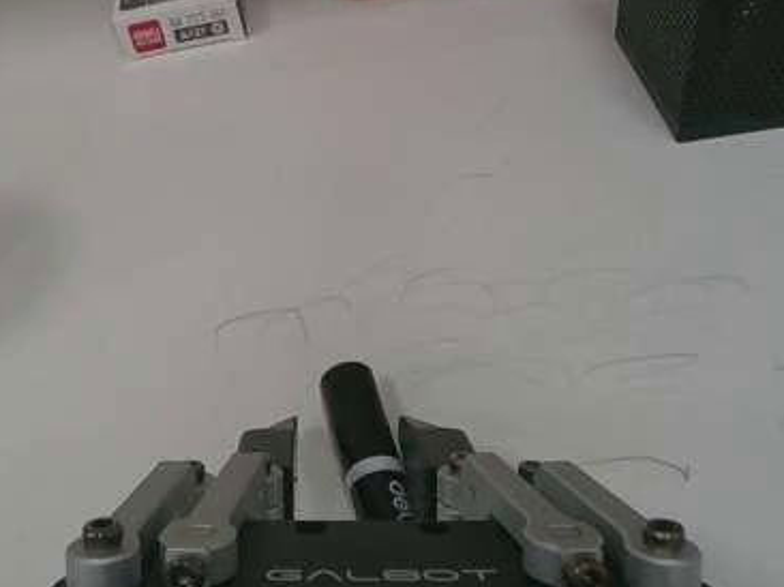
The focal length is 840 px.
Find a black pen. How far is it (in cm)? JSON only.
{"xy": [367, 448], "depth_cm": 21.2}
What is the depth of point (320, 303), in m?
0.270
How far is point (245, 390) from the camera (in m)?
0.251
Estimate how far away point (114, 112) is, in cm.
36.4
